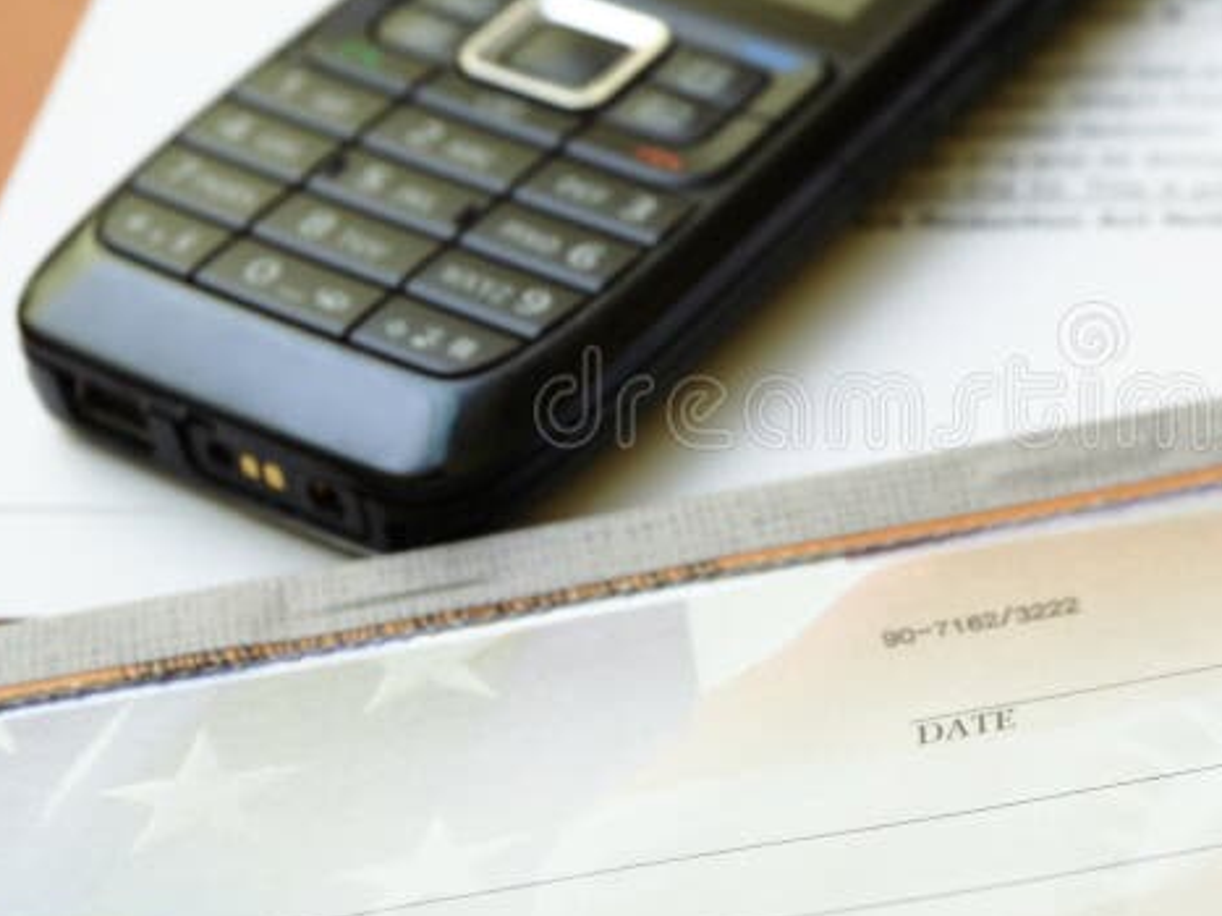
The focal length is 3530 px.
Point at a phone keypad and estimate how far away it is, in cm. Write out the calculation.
Position in the image: (435, 179)
Edge pixels: (100, 226), (817, 85)
Size in pixels = √((817 − 100)² + (226 − 85)²) = 731 px
True size ≈ 5.0 cm
Depth = focal length × true size ÷ size in pixels = 3530 × 5.0 ÷ 731 = 24.1 cm
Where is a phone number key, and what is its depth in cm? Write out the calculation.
Position in the image: (289, 286)
Edge pixels: (210, 263), (367, 310)
Size in pixels = √((367 − 210)² + (310 − 263)²) = 164 px
True size ≈ 1.1 cm
Depth = focal length × true size ÷ size in pixels = 3530 × 1.1 ÷ 164 = 23.7 cm
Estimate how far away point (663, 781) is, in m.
0.21
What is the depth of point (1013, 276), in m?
0.25
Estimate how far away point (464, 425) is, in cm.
22.4
